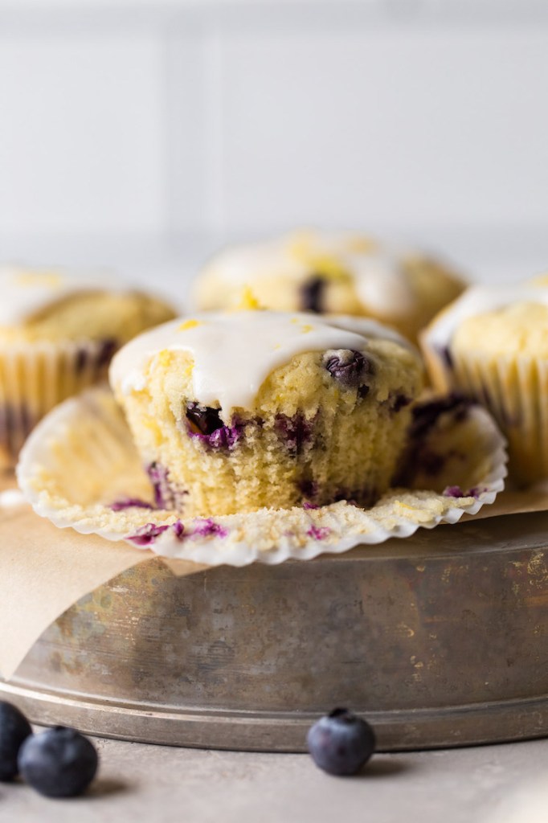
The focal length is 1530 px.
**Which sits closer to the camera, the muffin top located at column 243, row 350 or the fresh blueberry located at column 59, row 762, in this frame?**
The fresh blueberry, I think.

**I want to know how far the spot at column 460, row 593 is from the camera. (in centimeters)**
Close to 32.7 cm.

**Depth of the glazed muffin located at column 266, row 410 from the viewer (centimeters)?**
Looks like 34.7 cm.

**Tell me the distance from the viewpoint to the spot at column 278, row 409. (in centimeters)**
The spot at column 278, row 409 sits about 34.8 cm away.

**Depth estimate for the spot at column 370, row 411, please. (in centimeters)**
That's 36.0 cm.

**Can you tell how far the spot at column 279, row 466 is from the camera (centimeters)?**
35.4 cm or so.

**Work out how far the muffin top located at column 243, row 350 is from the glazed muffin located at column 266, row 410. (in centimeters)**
Best guess: 1.6 cm.

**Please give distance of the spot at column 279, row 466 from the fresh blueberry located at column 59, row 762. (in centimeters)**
Around 8.8 cm, point to point.

